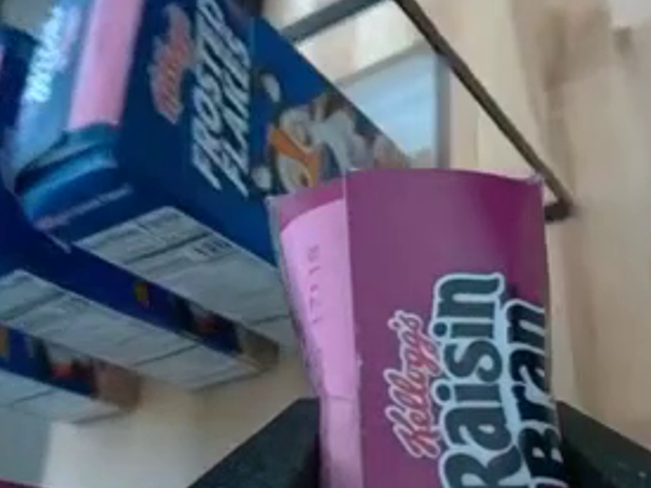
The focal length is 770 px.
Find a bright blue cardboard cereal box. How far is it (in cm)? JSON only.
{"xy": [183, 122], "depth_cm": 18.3}
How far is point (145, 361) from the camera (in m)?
0.265
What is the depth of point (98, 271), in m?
0.223
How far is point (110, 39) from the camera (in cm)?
17.7
